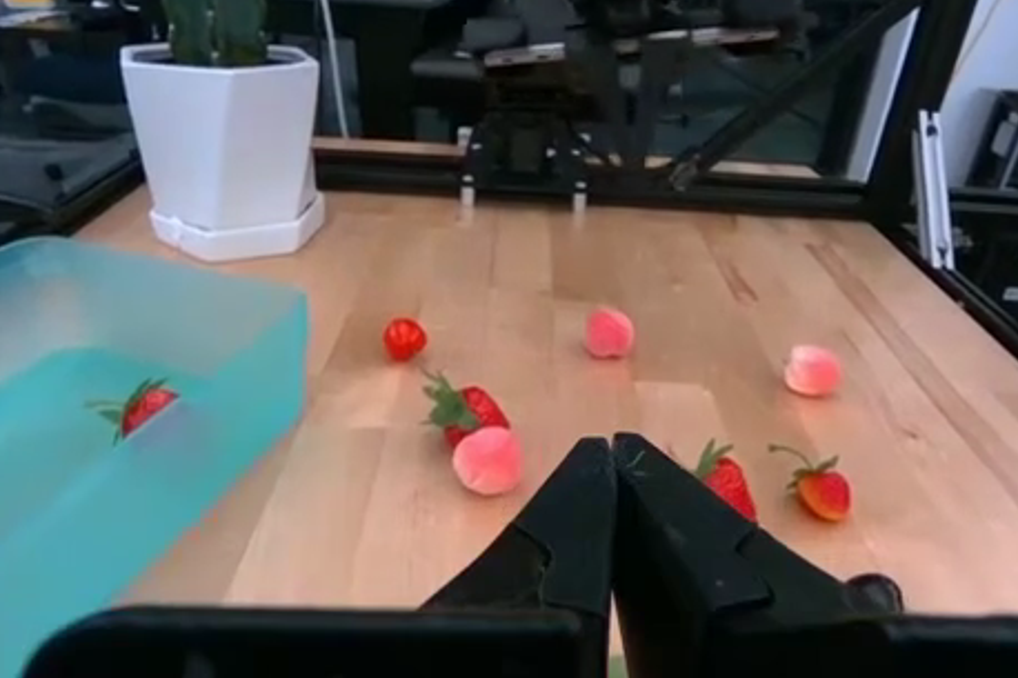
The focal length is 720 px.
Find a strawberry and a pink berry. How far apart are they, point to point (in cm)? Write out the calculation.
Strawberry: at (465, 412), depth ≈ 37.1 cm
Pink berry: at (485, 454), depth ≈ 34.5 cm
Difference in the image plane ≈ 2.2 cm
Depth difference = 37.1 - 34.5 = 2.6 cm
Straight-line distance = sqrt(difference in the image plane^2 + depth difference^2) = sqrt(2.2^2 + 2.6^2) = 3.4 cm
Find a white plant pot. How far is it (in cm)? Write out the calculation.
Location: (223, 121)
Opposite edges: (142, 153), (310, 148)
Span in pixels = sqrt((310 - 142)^2 + (153 - 148)^2) = 168 px
Real span ≈ 11.8 cm
Depth = focal length * real span / span in pixels = 720 * 11.8 / 168 = 50.6 cm
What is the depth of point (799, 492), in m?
0.361
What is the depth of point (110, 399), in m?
0.395
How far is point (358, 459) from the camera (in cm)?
36.9
